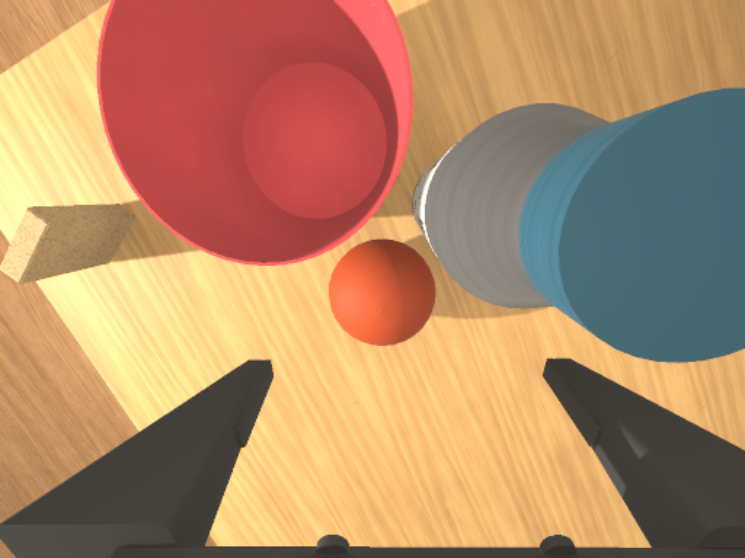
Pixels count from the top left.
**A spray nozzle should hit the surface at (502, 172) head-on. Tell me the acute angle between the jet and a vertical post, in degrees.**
69°

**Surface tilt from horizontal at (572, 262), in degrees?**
0°

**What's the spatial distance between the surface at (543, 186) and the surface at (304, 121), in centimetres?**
16.8 cm

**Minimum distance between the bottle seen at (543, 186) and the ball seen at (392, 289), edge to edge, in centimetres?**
0.8 cm

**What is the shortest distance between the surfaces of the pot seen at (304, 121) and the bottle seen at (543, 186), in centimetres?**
1.0 cm

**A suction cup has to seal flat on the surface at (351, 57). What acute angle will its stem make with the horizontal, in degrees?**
11°

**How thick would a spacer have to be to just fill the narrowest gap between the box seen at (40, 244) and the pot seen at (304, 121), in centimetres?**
7.1 cm

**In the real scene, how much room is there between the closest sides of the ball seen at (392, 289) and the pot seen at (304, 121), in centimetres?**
1.1 cm

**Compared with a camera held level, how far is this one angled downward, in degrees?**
75°

